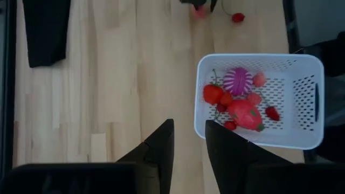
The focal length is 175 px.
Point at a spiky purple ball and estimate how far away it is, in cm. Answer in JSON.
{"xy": [237, 81], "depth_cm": 33.6}
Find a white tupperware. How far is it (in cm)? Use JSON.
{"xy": [258, 65], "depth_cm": 32.8}
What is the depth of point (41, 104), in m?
0.482
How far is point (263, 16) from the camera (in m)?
0.380
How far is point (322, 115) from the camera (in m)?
0.266
